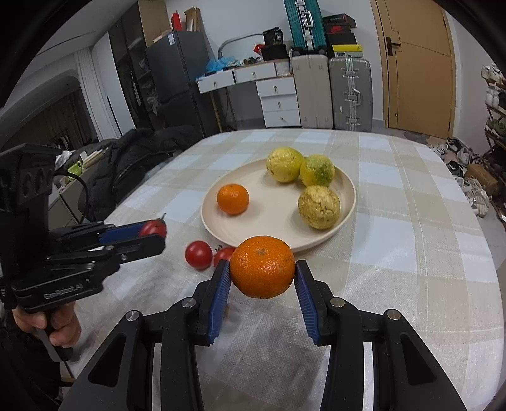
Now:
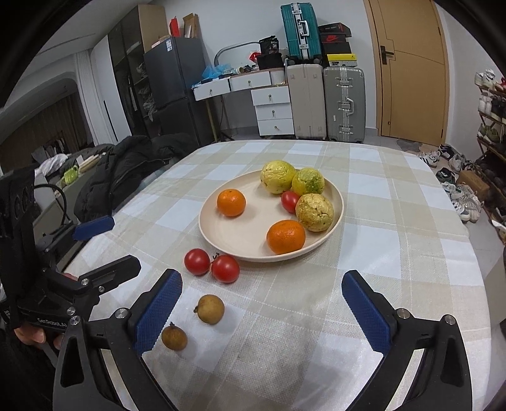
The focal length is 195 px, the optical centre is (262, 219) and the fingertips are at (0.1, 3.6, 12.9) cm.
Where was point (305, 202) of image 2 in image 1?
[308, 195]
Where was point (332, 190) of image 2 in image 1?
[342, 178]
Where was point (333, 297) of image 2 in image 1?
[346, 293]
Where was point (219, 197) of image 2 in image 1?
[220, 192]
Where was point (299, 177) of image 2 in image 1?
[307, 164]
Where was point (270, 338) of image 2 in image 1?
[276, 338]
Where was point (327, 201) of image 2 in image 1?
[334, 195]
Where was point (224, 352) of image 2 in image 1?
[226, 353]
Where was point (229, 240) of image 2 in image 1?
[233, 232]
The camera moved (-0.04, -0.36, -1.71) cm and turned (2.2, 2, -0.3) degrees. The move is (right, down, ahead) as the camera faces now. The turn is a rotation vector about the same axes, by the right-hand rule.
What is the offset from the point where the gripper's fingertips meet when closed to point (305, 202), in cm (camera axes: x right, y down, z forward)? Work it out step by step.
Same point in image 1: (308, 195)
Lens distortion: small
With the camera's turn undone = (308, 195) rotated by (-2.2, -2, 0.3) degrees = (301, 203)
Shift in x = 301 - 305 = -4 px, too small to triangulate
Estimated depth: about 21.7 cm
Right of the camera = (x - centre x) * depth / focal length = (305 - 262) * 21.7 / 195 = 4.8 cm
Down from the camera = (y - centre y) * depth / focal length = (202 - 219) * 21.7 / 195 = -1.9 cm
Offset = (right, down, depth) - fingertips = (4.8, -1.9, 21.7) - (0.1, 3.6, 12.9) = (4.7, -5.5, 8.8) cm
Is that point where the fingertips would close? no
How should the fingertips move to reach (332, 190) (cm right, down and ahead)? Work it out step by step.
Same point in image 1: (342, 178)
Lens distortion: small
With the camera's turn undone = (342, 178) rotated by (-2.2, -2, 0.3) degrees = (334, 187)
Shift in y = 187 - 190 = -3 px, too small to triangulate
Estimated depth: about 26.8 cm
Right of the camera: about 10.2 cm
Down from the camera: about -4.1 cm
Offset = (right, down, depth) - fingertips = (10.2, -4.1, 26.8) - (0.1, 3.6, 12.9) = (10.1, -7.7, 13.9) cm
Is that point where the fingertips would close? no
